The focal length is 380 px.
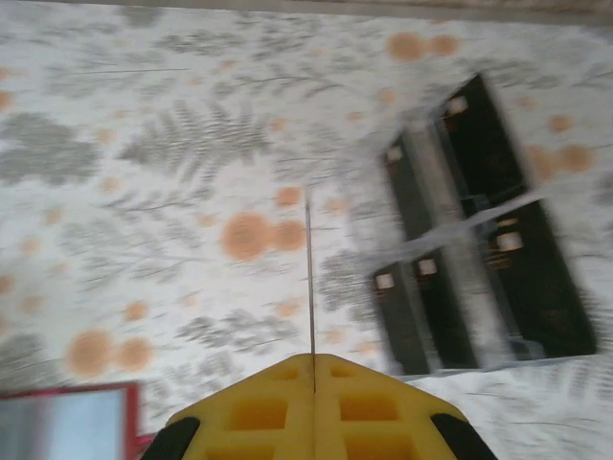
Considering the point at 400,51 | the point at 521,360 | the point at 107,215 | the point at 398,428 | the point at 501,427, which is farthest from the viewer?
the point at 400,51

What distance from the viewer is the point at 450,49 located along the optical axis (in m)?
0.399

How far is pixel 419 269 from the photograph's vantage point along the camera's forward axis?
0.292 m

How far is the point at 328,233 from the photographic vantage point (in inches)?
13.74

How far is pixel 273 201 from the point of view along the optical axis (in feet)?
1.185

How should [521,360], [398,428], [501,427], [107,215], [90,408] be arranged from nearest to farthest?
[398,428] → [521,360] → [501,427] → [90,408] → [107,215]

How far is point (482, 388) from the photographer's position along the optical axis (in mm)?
304

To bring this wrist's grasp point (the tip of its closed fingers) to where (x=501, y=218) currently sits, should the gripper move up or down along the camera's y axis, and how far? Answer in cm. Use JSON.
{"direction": "up", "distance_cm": 4.3}

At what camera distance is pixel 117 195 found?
0.373 meters

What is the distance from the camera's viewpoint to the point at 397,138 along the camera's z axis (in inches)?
12.16

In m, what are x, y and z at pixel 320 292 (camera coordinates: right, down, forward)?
(0.010, 0.056, 0.334)

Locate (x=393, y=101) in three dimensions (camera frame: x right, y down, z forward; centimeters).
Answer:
(8.7, -13.3, 38.5)

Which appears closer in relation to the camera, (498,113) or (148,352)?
(498,113)

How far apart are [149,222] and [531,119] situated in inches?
15.40

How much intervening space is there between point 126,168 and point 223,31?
191 mm

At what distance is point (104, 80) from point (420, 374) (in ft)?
1.431

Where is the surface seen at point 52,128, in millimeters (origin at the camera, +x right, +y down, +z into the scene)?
(-278, -109, 399)

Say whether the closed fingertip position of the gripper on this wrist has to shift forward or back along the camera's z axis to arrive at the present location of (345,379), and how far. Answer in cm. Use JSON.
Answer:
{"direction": "back", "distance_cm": 1.7}

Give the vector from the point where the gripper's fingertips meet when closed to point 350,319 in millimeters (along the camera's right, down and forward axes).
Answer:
(34, 43, 233)

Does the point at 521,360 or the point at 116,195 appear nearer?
the point at 521,360

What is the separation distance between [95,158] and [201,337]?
0.721 ft

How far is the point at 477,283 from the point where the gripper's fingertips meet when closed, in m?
0.202

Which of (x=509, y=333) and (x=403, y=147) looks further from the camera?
(x=403, y=147)

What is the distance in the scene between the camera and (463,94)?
272 millimetres

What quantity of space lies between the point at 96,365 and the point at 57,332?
0.050 meters

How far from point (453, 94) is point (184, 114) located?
0.268 meters

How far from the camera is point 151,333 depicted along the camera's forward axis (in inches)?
13.09
